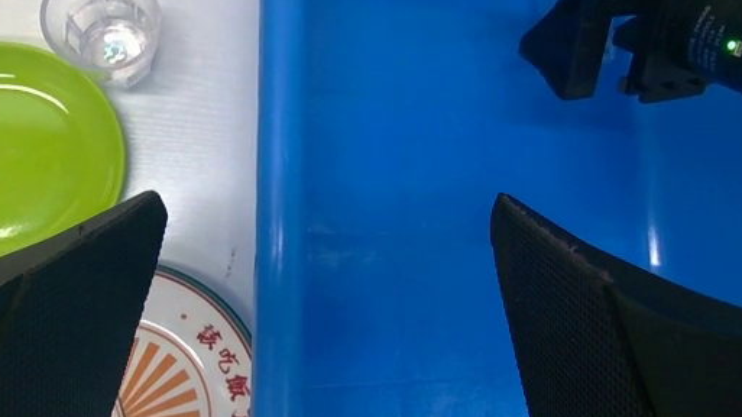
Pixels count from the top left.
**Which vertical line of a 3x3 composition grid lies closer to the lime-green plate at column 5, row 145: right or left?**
Left.

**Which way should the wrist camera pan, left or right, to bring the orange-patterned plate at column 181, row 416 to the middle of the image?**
Left.

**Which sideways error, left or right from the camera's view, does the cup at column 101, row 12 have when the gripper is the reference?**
Left.

